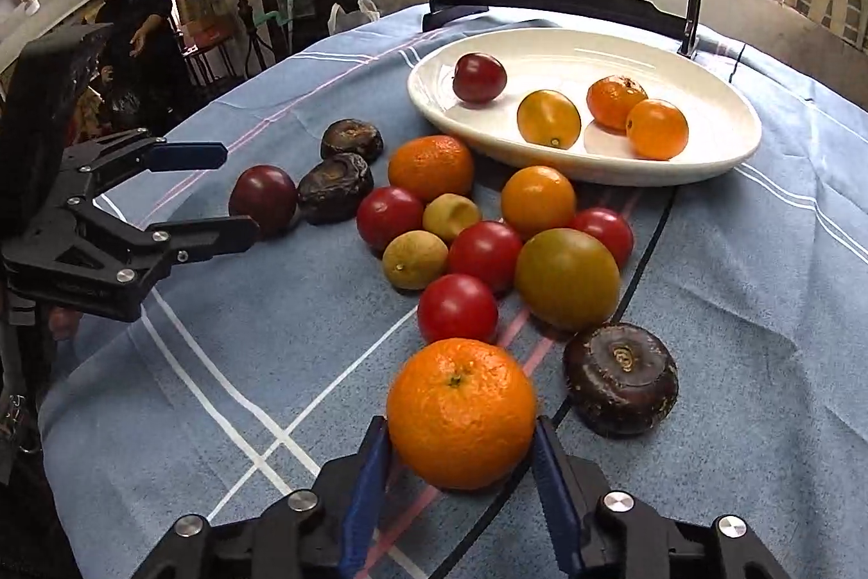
A person stands in front of the camera, facing it. Which of their hands, left or right, is farther from the dark red plum?
Answer: Left.
Scanning the photo from top to bottom, which of the dark red plum or the orange near (461,413) would you reach first?
Answer: The dark red plum.
Excluding the object nearer the left edge of the view, which one remains, the dark red plum or the orange near (461,413)?
Answer: The orange.
Comparing closeness to the camera, which of these claims is accurate: the orange near (461,413) is nearer or the dark red plum is nearer?
Answer: The orange is nearer.
If you ran a tape measure from the lens to each object, which of the orange near (461,413) or the dark red plum would give the smaller reading?
Answer: The orange.
